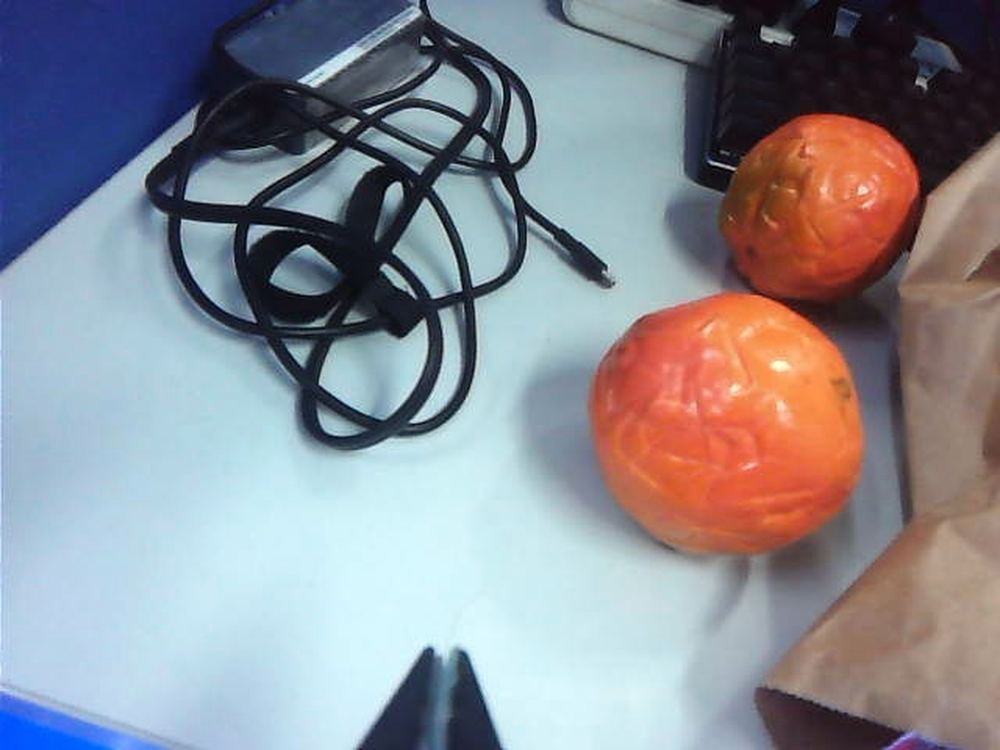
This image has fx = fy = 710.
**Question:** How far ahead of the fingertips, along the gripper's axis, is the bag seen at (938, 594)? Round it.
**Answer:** 6 centimeters

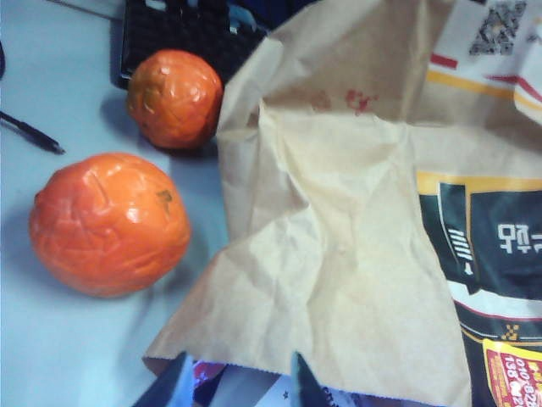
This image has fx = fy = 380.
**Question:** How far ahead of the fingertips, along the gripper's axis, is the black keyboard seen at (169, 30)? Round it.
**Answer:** 36 centimeters

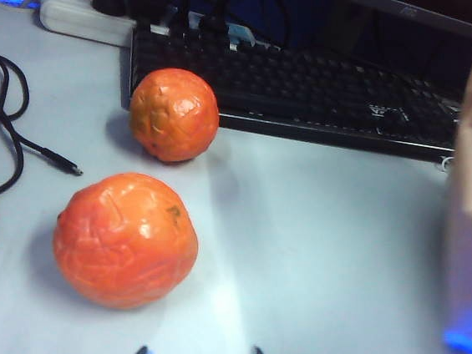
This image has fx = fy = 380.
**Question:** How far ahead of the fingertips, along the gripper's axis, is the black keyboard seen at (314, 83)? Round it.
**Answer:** 41 centimeters

